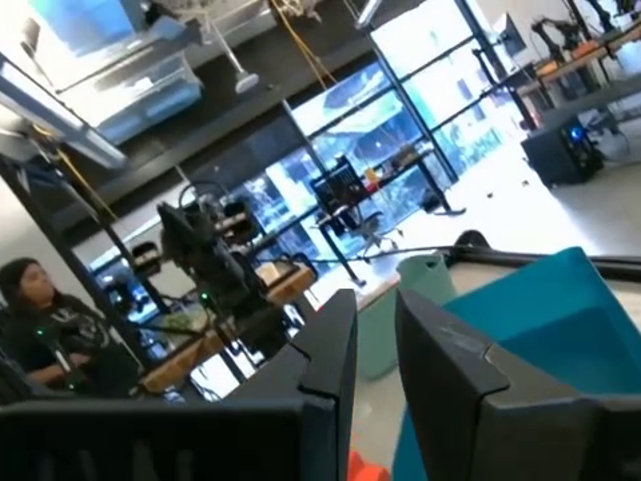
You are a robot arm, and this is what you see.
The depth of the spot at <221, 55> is 401.6 centimeters.
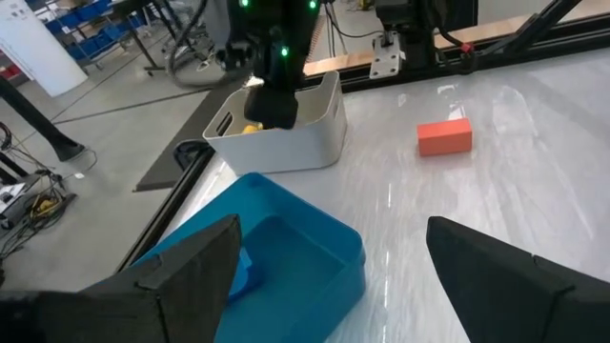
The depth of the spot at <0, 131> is 295.0 centimeters.
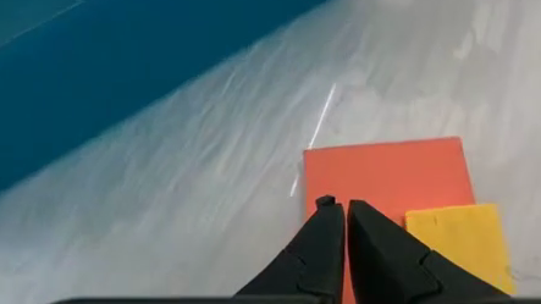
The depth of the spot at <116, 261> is 16.3 centimeters.
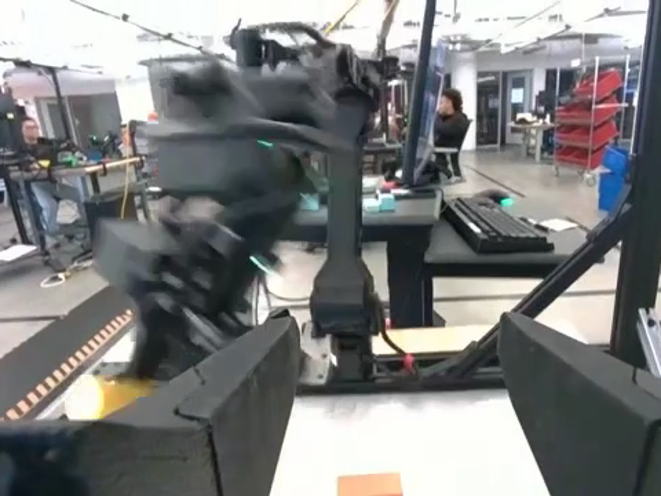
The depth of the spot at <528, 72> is 469.1 centimeters.
